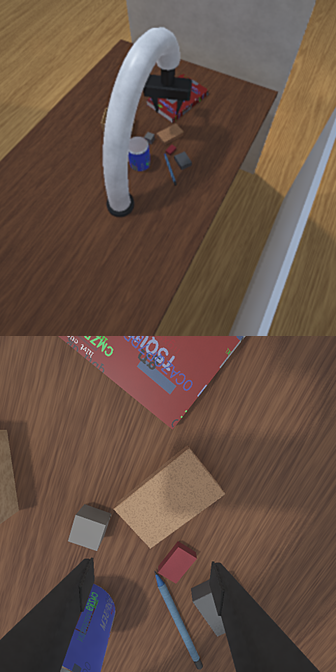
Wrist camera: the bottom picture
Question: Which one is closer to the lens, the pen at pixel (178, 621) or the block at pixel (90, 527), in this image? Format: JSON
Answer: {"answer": "block"}

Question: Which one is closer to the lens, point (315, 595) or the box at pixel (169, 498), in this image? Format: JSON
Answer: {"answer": "box at pixel (169, 498)"}

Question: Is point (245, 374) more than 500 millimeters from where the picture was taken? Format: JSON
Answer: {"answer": false}

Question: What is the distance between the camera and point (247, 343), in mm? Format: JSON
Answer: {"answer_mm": 229}

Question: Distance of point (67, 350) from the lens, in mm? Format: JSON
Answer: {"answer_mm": 230}

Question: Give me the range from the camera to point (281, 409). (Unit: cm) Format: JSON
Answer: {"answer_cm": 24.6}

